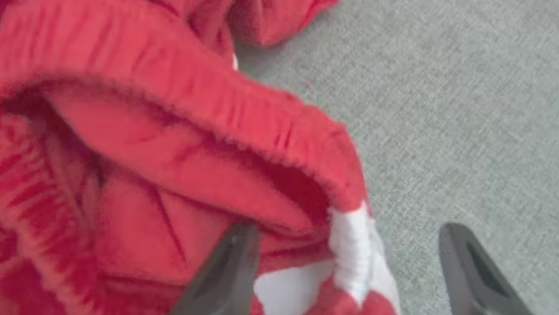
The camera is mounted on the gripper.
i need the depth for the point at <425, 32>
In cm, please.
Roughly 17cm
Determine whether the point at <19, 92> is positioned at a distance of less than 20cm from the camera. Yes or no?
Yes
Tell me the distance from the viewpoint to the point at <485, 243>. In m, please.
Roughly 0.13m
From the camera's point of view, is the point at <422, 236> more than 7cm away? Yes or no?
Yes
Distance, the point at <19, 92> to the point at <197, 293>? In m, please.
Roughly 0.05m
